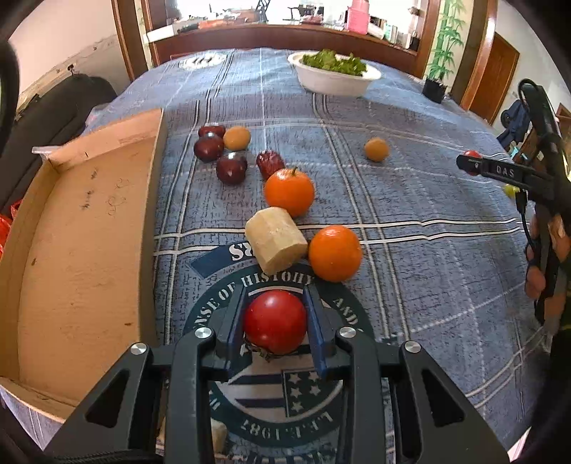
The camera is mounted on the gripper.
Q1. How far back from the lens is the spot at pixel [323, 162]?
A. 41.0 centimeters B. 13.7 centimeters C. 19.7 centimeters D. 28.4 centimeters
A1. C

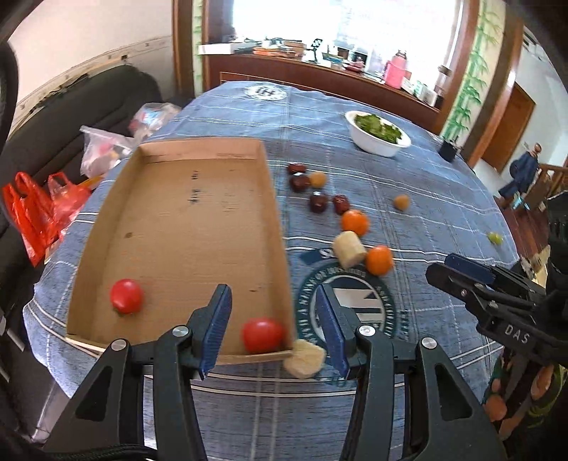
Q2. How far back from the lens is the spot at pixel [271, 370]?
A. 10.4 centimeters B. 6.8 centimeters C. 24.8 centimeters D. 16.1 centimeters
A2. D

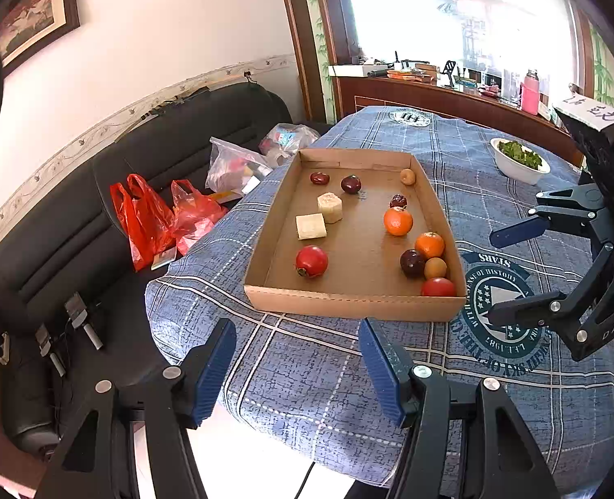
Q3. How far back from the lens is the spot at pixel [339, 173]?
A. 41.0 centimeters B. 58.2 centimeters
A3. A

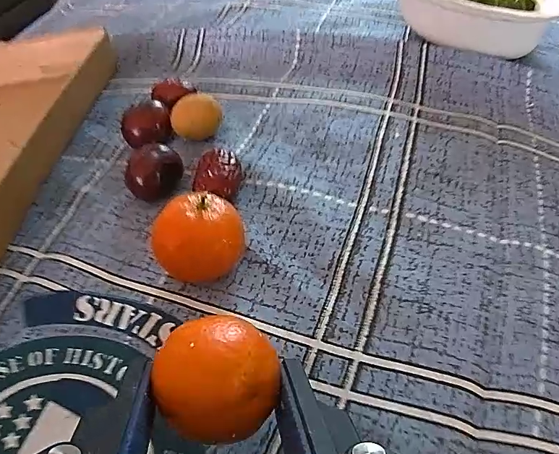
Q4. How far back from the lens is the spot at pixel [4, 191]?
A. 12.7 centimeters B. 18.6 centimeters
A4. B

